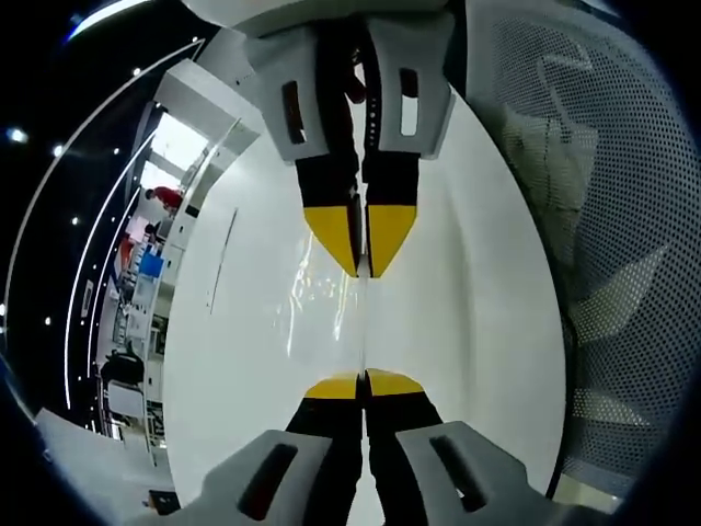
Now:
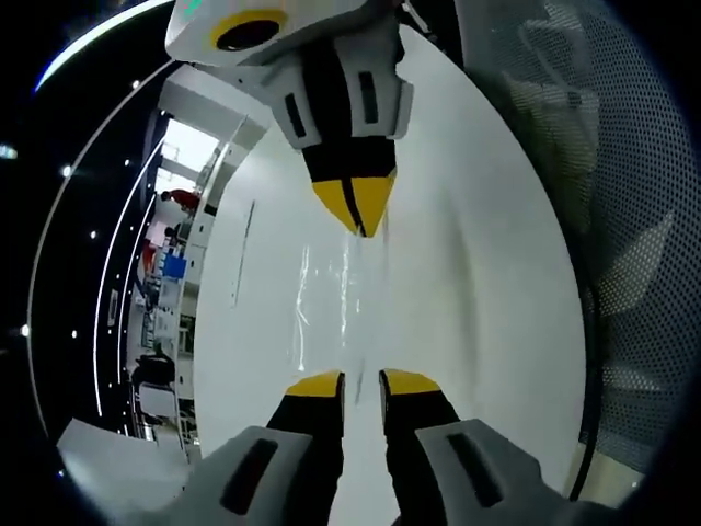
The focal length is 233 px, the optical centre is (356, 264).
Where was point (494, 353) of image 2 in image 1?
[479, 380]
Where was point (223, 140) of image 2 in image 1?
[213, 142]
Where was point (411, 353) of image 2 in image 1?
hidden
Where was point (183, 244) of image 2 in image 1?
[162, 243]
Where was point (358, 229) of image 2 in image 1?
moved
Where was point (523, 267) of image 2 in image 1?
[510, 299]
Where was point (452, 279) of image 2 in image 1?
[440, 307]
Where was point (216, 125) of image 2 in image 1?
[208, 125]
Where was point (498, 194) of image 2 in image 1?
[491, 226]
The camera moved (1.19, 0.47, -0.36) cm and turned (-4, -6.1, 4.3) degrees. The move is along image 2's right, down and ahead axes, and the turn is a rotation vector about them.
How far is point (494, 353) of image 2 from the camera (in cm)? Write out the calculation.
In image 1: (479, 380)
Lens distortion: too large to triangulate
Depth by eye: about 13.9 cm
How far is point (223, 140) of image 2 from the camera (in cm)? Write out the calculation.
In image 1: (213, 142)
Lens distortion: too large to triangulate
Depth by eye: about 389.5 cm
